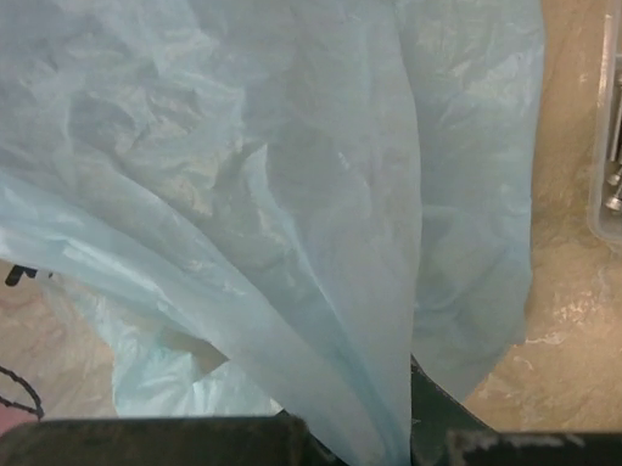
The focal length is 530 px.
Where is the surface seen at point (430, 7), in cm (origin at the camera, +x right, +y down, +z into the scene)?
(5.0, -9.4, 21.9)

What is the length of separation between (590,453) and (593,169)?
21.4 centimetres

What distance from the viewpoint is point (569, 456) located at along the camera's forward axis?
0.033 metres

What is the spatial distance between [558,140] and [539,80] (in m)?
0.027

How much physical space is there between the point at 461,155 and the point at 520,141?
27 millimetres

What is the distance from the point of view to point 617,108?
20.2cm

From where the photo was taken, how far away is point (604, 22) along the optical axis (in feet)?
0.665

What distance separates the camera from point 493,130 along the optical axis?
0.220 metres

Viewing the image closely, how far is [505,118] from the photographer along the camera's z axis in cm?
22.0

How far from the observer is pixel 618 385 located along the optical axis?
0.741 feet

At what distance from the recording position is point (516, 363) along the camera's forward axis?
9.81 inches

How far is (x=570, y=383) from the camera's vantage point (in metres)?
0.238

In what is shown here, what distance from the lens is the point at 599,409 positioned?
23.2 centimetres

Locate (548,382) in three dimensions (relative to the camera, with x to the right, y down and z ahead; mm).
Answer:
(116, 74, 243)

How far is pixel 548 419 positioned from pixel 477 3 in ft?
0.649

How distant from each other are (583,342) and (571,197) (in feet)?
0.226

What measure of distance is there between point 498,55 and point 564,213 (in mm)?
75

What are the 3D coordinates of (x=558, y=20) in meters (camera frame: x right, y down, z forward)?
(0.104, -0.090, 0.212)
